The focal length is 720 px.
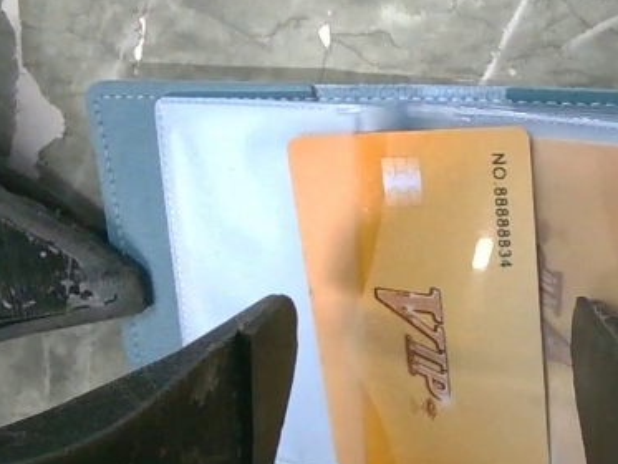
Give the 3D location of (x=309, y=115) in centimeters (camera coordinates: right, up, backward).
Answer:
(0.1, 2.5, -15.8)

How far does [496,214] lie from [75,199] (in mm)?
120

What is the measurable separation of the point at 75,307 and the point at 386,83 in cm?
9.6

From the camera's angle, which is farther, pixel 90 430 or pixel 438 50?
pixel 438 50

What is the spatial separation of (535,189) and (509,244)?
0.043ft

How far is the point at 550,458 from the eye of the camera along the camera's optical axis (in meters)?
0.15

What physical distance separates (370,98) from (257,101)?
0.03 meters

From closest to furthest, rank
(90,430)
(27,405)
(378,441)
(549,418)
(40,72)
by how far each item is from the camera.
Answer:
(90,430), (549,418), (378,441), (40,72), (27,405)

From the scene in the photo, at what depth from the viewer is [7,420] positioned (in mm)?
250

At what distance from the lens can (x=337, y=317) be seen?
17.0 centimetres

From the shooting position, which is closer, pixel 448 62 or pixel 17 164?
pixel 448 62

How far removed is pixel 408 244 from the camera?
0.508 feet

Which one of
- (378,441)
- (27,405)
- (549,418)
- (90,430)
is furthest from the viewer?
(27,405)

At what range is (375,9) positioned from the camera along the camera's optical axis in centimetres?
15.8

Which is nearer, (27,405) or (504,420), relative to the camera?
(504,420)

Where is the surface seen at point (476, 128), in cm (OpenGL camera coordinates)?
(3.3, 2.1, -14.0)

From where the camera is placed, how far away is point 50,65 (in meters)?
0.20

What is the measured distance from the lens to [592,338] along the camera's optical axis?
11.7 centimetres

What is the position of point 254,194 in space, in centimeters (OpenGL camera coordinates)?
(-1.2, 0.9, -17.2)

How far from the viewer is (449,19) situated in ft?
0.49

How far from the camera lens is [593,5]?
0.14 m

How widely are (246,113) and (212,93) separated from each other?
12mm

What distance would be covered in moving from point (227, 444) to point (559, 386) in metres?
0.07
